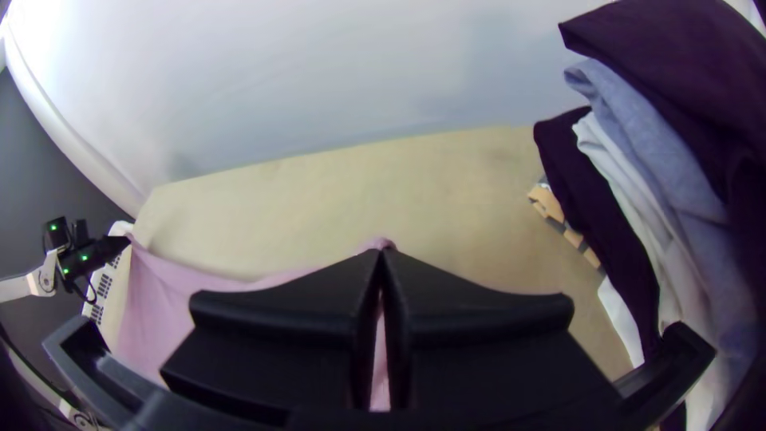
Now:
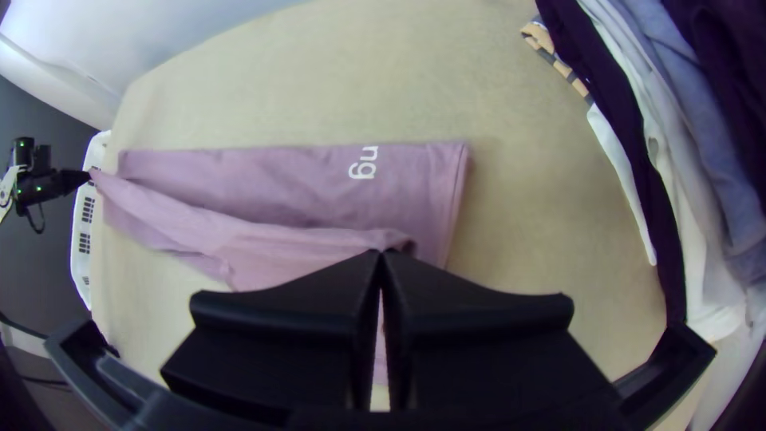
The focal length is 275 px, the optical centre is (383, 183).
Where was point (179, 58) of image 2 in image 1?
[198, 179]
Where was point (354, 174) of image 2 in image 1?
hidden
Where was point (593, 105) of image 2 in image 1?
[605, 279]
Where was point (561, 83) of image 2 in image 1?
[571, 254]
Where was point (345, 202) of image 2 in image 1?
hidden
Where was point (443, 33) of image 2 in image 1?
[444, 204]
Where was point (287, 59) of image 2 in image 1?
[290, 220]
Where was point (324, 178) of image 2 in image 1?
hidden
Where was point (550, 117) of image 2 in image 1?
hidden
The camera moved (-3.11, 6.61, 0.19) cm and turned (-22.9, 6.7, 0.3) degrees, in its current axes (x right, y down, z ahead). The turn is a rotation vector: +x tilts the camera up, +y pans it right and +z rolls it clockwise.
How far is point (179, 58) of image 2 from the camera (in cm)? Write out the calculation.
In image 1: (198, 179)
Lens distortion: too large to triangulate
Depth: about 38.6 cm
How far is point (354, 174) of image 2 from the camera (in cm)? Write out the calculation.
In image 1: hidden, so can't triangulate
Depth: about 20.7 cm
